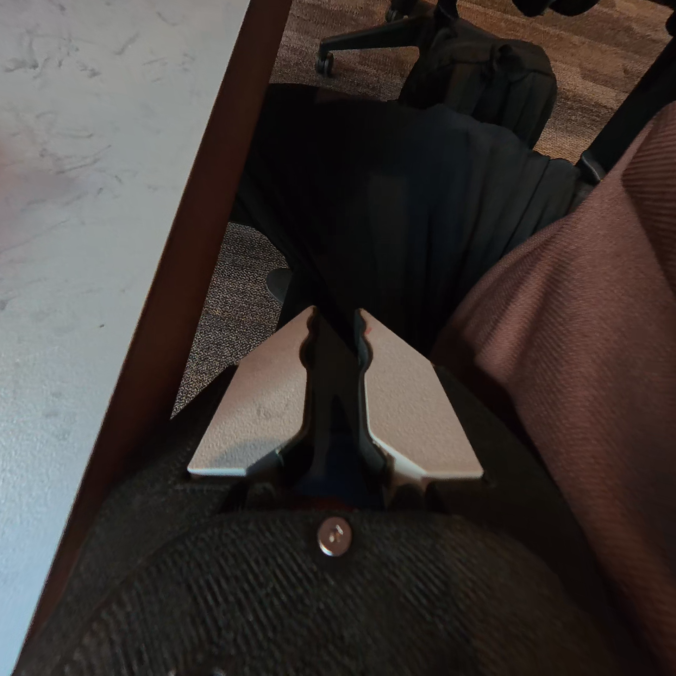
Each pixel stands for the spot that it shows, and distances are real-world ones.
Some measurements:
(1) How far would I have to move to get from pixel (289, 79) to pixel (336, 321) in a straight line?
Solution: 113.9 cm.
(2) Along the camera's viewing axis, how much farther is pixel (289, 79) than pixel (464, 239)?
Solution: 75.0 cm.
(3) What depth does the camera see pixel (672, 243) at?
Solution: 8.1 cm.
